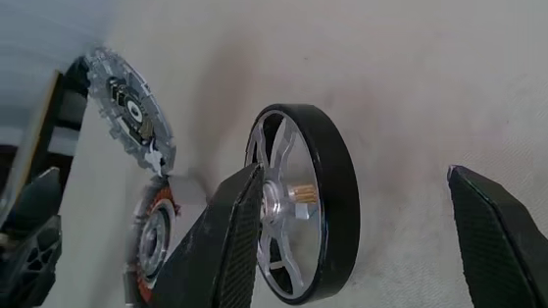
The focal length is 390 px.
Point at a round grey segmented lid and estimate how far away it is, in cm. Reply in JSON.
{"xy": [131, 111], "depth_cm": 25.2}
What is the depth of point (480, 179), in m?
0.092
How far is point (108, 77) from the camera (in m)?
0.248
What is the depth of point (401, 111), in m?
0.146
